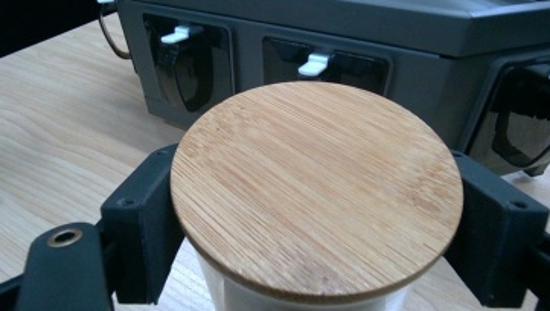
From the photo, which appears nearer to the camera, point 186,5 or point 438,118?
point 438,118

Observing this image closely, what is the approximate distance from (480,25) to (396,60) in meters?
0.041

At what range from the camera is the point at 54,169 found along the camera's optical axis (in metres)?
0.299

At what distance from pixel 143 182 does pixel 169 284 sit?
169 millimetres

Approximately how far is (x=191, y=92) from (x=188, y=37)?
0.041 metres

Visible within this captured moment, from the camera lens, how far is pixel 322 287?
4.8cm

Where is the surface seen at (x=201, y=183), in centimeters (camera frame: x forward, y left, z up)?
(6.2, 1.4, -0.5)

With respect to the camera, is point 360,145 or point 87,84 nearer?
point 360,145

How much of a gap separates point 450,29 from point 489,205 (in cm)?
12.6

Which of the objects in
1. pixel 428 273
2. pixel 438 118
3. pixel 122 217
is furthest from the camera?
pixel 428 273

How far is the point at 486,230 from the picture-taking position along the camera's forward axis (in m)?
0.069

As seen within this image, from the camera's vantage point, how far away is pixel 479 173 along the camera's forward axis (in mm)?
76

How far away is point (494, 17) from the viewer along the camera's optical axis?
6.24 inches

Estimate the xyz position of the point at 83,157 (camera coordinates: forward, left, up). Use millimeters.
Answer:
(310, 181, -2)

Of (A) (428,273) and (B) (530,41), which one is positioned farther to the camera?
(A) (428,273)

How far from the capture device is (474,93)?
0.189 m

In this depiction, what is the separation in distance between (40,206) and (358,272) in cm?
30.0

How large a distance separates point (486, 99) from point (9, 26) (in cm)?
133.9

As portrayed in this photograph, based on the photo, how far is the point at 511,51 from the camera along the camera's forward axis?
177 mm

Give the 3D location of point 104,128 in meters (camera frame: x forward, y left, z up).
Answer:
(0.342, 0.178, 0.028)

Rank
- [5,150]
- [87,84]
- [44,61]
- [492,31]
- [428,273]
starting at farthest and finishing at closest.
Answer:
[44,61]
[87,84]
[5,150]
[428,273]
[492,31]

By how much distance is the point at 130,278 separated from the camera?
0.070 m

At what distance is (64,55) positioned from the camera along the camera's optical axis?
0.469 metres
